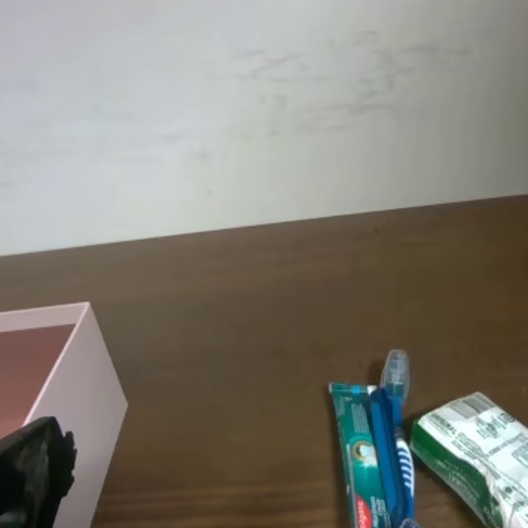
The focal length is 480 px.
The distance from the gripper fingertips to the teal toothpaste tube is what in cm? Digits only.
24.2
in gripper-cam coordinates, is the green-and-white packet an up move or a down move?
down
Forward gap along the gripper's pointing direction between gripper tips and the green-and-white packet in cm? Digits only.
11.9
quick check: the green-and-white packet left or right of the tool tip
right
